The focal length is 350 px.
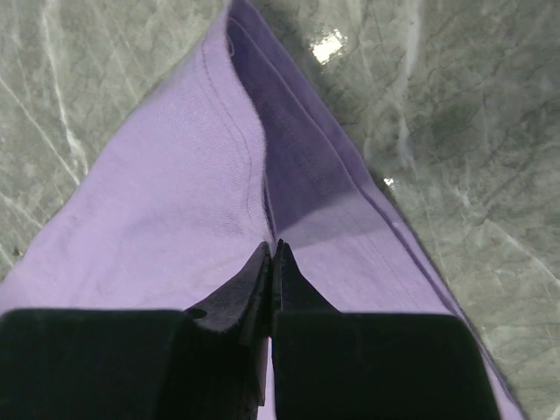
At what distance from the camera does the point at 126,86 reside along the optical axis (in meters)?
0.19

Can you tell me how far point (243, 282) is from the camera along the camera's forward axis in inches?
3.85

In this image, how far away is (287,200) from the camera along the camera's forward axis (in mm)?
175

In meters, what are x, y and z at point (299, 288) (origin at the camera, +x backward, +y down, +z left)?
(-0.093, 0.022, -0.003)

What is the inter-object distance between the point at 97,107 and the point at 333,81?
149mm

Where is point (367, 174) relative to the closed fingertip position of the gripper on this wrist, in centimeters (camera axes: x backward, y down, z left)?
(-0.7, -3.4, -4.2)

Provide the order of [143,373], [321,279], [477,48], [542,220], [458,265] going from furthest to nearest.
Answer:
[321,279] → [458,265] → [542,220] → [477,48] → [143,373]

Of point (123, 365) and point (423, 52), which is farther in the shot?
point (423, 52)

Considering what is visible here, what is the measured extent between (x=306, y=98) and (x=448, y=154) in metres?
0.06

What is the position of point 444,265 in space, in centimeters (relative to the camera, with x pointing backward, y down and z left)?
(-16.6, 2.8, -7.6)

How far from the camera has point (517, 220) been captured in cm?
14.1

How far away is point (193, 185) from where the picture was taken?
185mm

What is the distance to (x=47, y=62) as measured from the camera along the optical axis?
0.20 meters

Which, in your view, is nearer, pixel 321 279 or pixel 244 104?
pixel 244 104

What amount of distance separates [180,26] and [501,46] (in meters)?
0.13

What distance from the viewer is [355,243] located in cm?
17.8

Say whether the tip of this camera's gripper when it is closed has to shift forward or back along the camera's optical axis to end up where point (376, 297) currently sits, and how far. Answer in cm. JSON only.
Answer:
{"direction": "forward", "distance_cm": 4.1}

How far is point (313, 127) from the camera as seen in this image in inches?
6.08

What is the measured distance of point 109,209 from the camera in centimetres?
23.4

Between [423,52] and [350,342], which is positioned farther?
[423,52]

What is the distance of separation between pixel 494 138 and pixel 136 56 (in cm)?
17.1

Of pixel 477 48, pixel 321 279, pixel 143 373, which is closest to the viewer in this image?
pixel 143 373

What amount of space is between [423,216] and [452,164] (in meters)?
0.03

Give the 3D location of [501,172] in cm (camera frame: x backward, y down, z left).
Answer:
(-13.4, -1.4, -8.4)

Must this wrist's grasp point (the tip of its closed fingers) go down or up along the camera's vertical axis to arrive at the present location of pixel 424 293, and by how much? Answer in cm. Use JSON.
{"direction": "down", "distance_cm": 2.6}

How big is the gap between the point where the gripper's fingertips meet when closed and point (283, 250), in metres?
0.02

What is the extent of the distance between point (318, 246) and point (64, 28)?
7.16 inches
